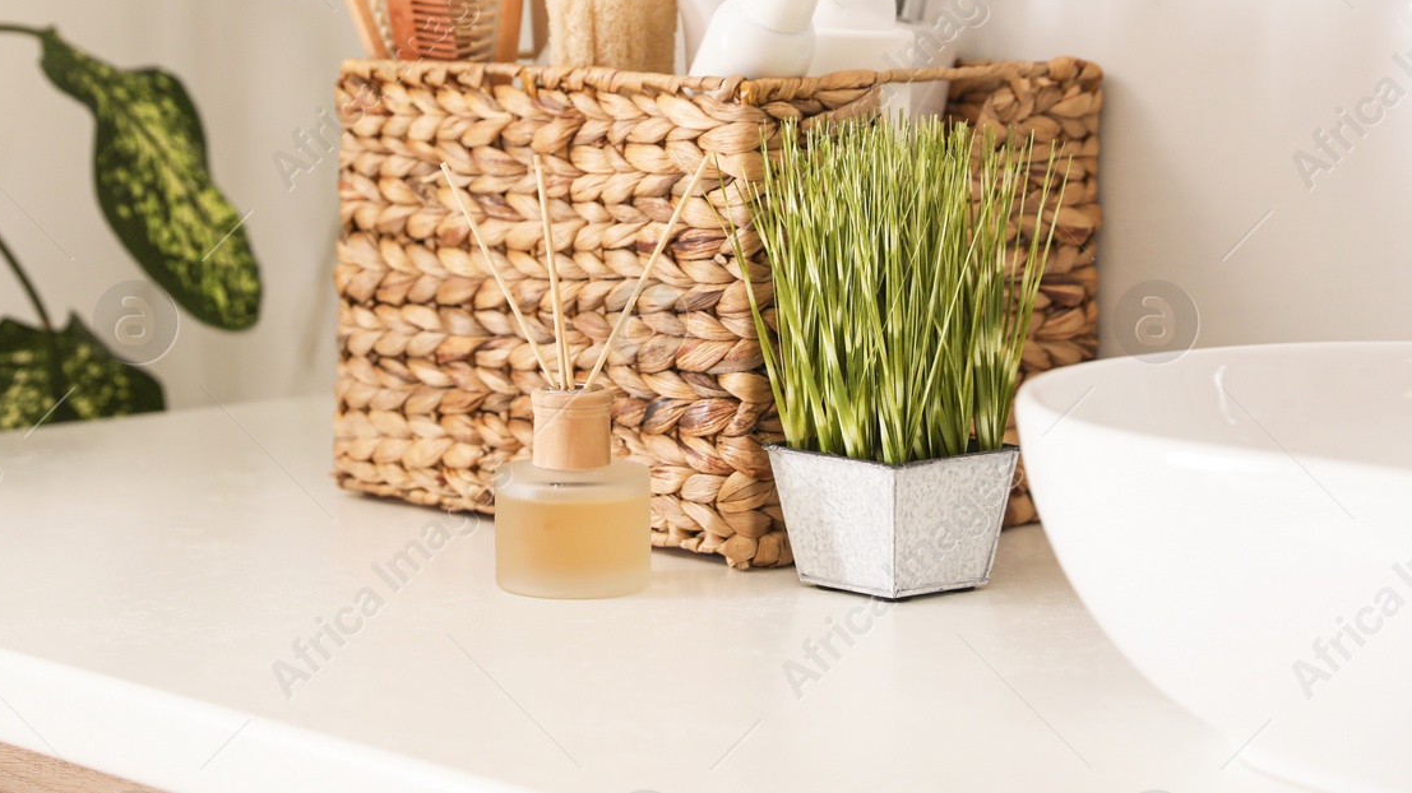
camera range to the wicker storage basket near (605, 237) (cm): 121
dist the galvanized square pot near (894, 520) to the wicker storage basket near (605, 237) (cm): 17
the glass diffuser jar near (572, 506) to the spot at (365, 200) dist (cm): 22
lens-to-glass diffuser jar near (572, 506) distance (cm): 114
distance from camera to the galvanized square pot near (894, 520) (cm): 112
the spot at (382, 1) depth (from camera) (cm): 132
